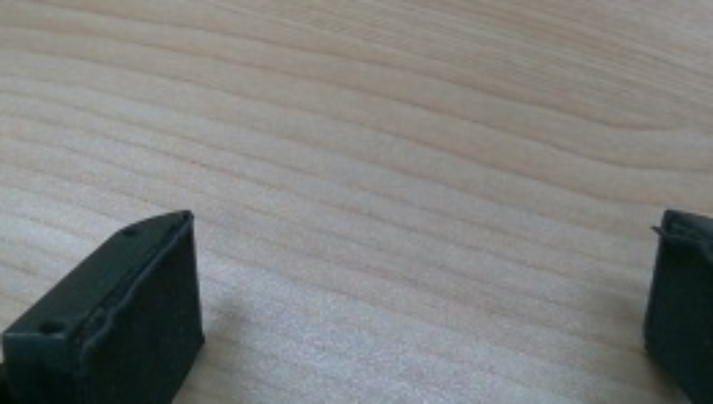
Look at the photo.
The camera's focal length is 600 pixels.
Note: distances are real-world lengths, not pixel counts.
line length pixel (320, 9) to pixel (36, 53): 3in
estimated depth of pixel (320, 9): 6in
point-to-point distance pixel (534, 383)–pixel (402, 386): 1in
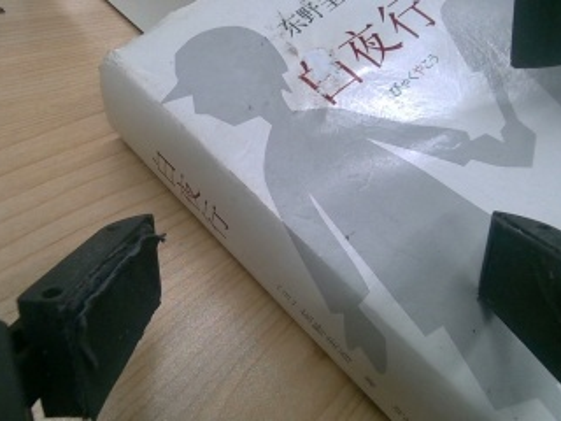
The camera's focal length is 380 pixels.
line length pixel (404, 58) to pixel (489, 21): 2in
estimated depth of pixel (14, 292): 5in
point-to-point distance pixel (505, 220)–pixel (14, 292): 5in
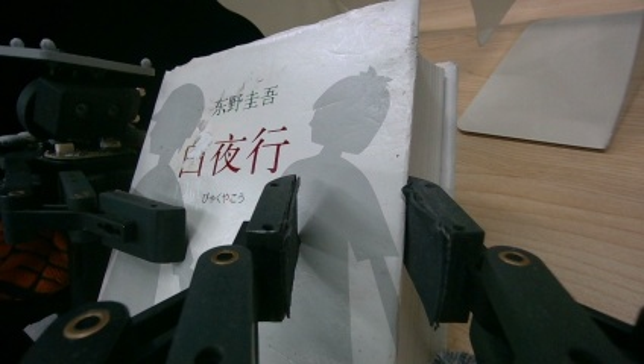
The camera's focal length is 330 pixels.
line length pixel (494, 348) to pixel (90, 222): 5in
estimated depth of pixel (580, 120): 7in
point-to-point distance pixel (580, 120)–pixel (245, 279): 8in
